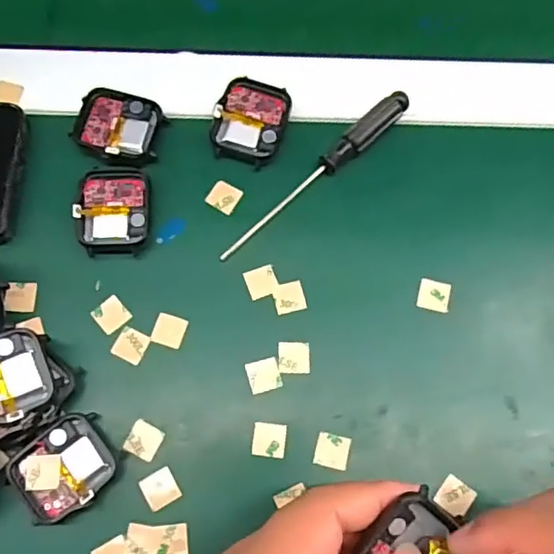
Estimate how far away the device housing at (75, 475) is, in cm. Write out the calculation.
Opposite edges: (21, 494), (105, 441)
Physical size parallel to the image plane ≈ 4.6 cm
Size in pixels = √((105 − 21)² + (494 − 441)²) = 99 px
Focal length ≈ 580 px
Depth = focal length × physical size ÷ size in pixels = 580 × 4.6 ÷ 99 = 26.9 cm
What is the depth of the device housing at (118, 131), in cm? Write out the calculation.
Opposite edges: (71, 133), (156, 155)
Physical size parallel to the image plane ≈ 4.7 cm
Size in pixels = √((156 − 71)² + (155 − 133)²) = 88 px
Depth = focal length × physical size ÷ size in pixels = 580 × 4.7 ÷ 88 = 31.0 cm
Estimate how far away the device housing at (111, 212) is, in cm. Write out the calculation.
Opposite edges: (111, 168), (111, 253)
Physical size parallel to the image plane ≈ 4.4 cm
Size in pixels = 253 − 168 = 85 px
Depth = focal length × physical size ÷ size in pixels = 580 × 4.4 ÷ 85 = 30.0 cm
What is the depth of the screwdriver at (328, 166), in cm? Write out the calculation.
Opposite edges: (225, 261), (403, 92)
Physical size parallel to the image plane ≈ 12.9 cm
Size in pixels = √((403 − 225)² + (261 − 92)²) = 245 px
Depth = focal length × physical size ÷ size in pixels = 580 × 12.9 ÷ 245 = 30.5 cm
